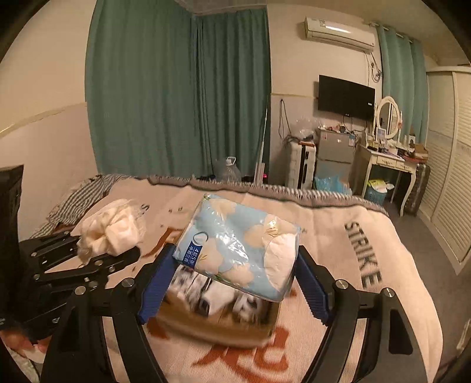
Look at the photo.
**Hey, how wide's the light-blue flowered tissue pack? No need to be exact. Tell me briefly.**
Close to 7 centimeters.

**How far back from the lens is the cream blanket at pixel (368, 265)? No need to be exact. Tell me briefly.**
28 centimeters, roughly.

